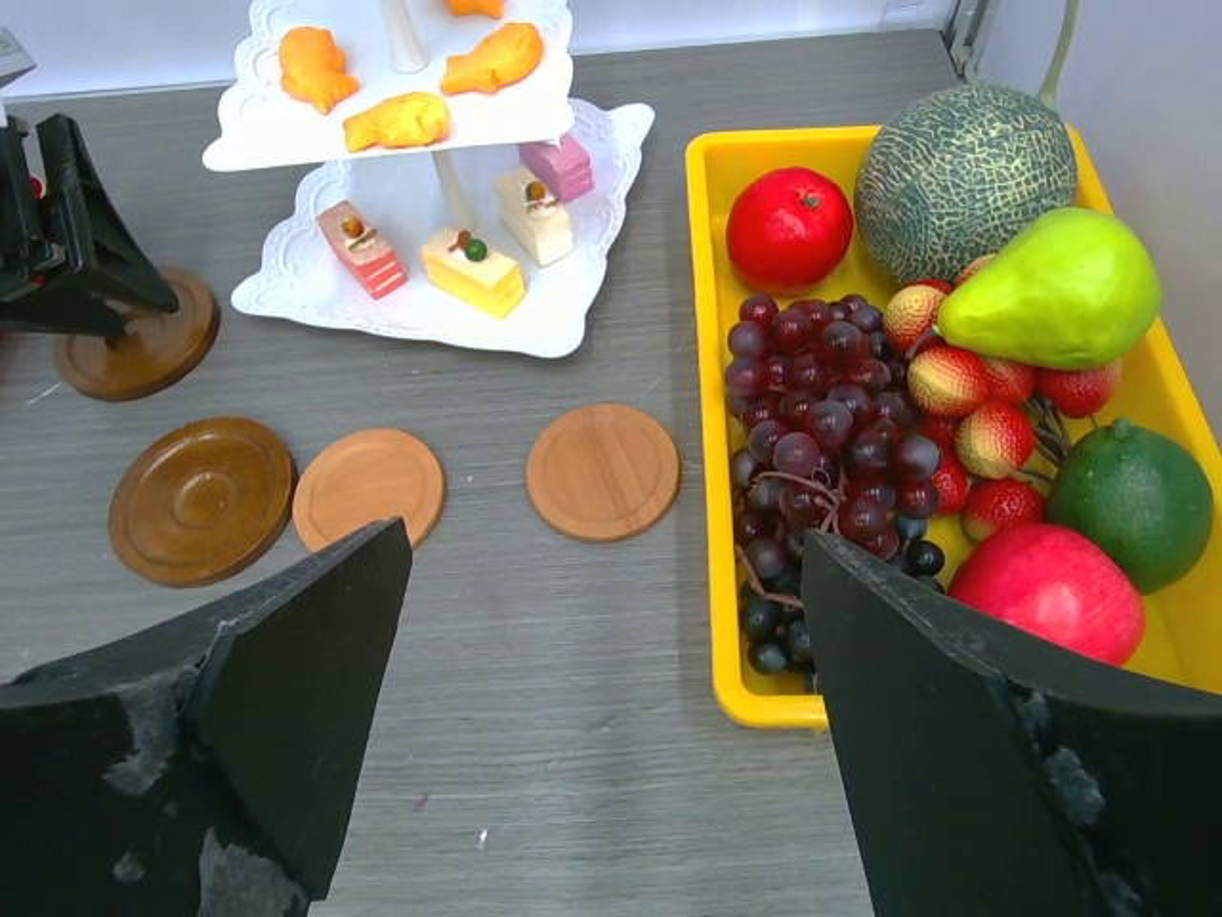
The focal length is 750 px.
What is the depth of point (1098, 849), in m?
0.062
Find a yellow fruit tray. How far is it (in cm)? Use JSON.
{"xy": [1180, 648], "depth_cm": 36.3}
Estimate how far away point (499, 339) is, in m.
0.480
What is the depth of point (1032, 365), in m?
0.376
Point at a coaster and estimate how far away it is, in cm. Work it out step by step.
Pixel: (604, 463)
Endpoints: (527, 472), (678, 472)
Span in the image = 678 - 527 = 151 px
Actual span ~ 8.8 cm
Depth = focal length * actual span / span in the image = 750 * 8.8 / 151 = 43.7 cm
